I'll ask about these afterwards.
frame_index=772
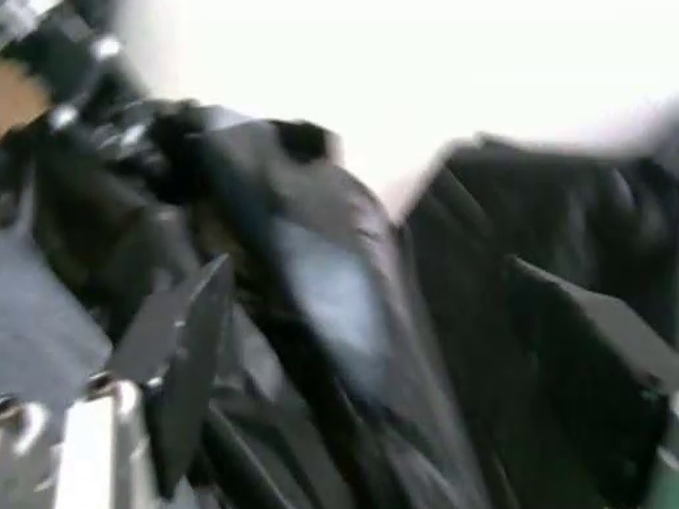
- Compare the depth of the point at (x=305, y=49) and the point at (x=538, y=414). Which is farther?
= point at (x=305, y=49)
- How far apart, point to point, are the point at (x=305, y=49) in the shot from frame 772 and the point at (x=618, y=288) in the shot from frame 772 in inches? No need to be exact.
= 16
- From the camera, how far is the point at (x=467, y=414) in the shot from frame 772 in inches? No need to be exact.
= 17
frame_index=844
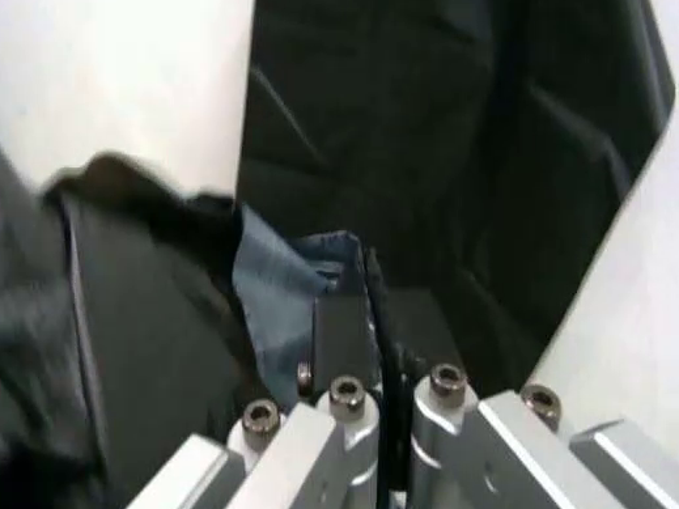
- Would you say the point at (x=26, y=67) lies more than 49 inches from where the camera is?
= nope
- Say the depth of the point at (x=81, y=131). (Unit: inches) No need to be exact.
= 20
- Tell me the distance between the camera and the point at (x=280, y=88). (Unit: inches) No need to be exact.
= 14
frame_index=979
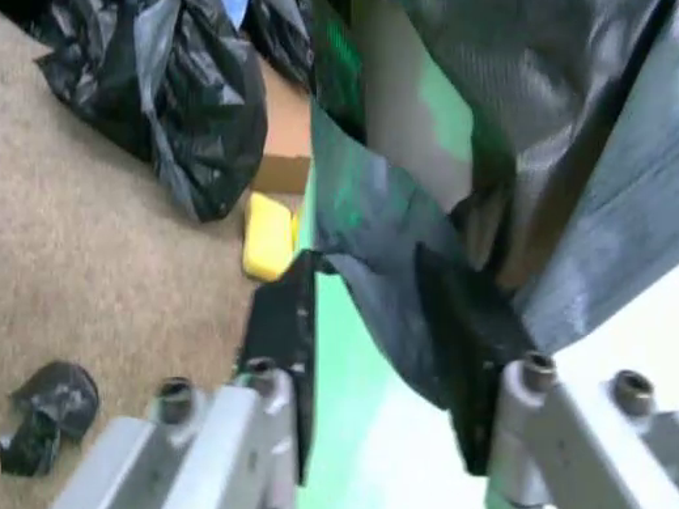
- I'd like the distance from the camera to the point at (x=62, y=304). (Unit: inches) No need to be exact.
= 18
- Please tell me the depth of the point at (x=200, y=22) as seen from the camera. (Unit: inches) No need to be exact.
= 21
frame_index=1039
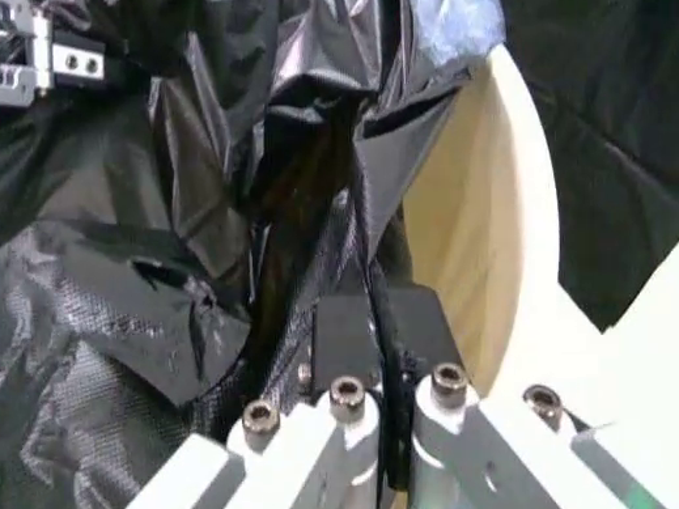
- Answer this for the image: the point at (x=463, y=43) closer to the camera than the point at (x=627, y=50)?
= yep
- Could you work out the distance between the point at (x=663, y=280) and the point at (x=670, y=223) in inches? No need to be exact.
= 4
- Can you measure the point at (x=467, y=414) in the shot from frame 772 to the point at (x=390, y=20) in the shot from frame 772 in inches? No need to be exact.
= 14
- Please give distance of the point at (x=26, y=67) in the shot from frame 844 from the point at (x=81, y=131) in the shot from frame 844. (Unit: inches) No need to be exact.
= 4
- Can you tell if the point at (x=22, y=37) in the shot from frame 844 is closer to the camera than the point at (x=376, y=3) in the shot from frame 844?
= nope
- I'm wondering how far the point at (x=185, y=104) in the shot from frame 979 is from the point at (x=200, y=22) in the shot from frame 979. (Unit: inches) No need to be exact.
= 3
